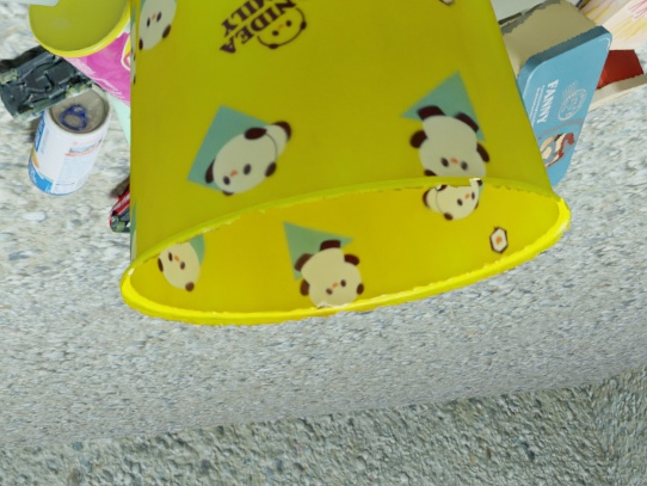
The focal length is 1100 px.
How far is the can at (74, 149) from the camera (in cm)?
91.5
